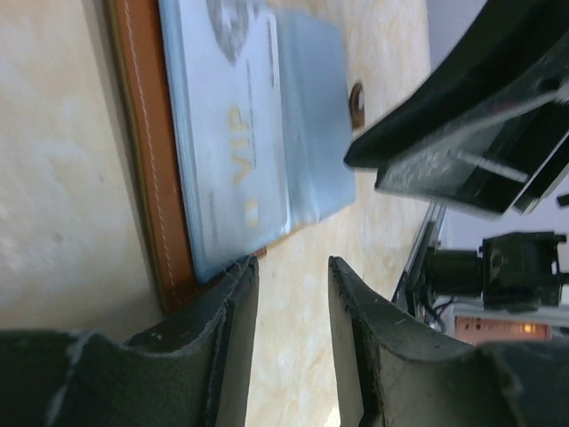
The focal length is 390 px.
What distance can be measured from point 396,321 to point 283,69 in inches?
4.66

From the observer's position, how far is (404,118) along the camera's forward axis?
0.558 feet

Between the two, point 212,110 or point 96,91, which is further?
point 212,110

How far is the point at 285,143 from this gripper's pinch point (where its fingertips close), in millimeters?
52

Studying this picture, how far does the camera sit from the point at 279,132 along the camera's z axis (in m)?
0.159

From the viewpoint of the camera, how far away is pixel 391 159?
0.153 meters

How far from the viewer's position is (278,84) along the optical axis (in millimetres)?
157

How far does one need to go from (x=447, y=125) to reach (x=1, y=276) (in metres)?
0.151

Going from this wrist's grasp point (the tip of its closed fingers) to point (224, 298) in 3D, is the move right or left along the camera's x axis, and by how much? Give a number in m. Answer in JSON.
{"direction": "left", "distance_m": 0.018}

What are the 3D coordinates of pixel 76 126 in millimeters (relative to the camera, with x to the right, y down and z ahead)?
(-50, -21, 93)

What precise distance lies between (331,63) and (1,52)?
0.490ft

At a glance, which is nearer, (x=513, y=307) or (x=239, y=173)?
(x=239, y=173)

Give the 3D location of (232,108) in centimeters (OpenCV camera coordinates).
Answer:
(-1.8, -3.6, 13.1)

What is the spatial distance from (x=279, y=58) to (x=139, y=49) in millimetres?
71

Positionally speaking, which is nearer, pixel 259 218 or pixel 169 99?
pixel 169 99

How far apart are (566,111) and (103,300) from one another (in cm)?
19.3

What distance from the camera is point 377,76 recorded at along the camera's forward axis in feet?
1.097

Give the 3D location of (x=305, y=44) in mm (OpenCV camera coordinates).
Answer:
(9, -77, 174)

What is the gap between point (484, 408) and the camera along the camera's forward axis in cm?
3.5

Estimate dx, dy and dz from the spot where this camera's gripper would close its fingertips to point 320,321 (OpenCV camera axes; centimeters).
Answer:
(1.8, 4.3, 7.1)

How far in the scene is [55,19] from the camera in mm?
89

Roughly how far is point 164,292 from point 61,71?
6.4 cm

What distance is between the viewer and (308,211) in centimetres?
17.9

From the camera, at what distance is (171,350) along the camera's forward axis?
0.206 feet

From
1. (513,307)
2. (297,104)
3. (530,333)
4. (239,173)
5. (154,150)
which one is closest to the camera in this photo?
(154,150)

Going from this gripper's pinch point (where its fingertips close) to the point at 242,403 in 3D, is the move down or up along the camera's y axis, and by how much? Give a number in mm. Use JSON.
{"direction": "down", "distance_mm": 33}

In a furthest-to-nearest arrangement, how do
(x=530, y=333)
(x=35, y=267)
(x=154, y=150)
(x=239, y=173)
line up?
(x=530, y=333), (x=239, y=173), (x=154, y=150), (x=35, y=267)
